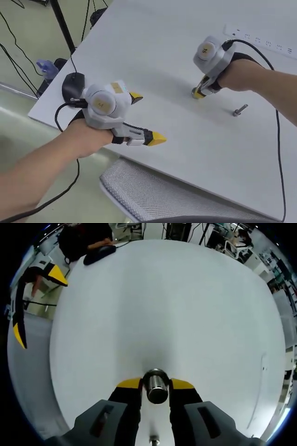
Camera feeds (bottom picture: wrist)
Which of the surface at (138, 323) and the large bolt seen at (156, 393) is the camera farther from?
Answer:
the surface at (138, 323)
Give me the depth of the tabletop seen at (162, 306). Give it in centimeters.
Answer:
roughly 16.2 centimeters
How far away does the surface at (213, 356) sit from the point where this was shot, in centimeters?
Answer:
roughly 14.5 centimeters
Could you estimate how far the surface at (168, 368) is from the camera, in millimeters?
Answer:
roughly 141 millimeters
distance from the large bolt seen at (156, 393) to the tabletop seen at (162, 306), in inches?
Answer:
roughly 5.2 inches
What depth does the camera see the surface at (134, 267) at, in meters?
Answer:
roughly 0.183 meters
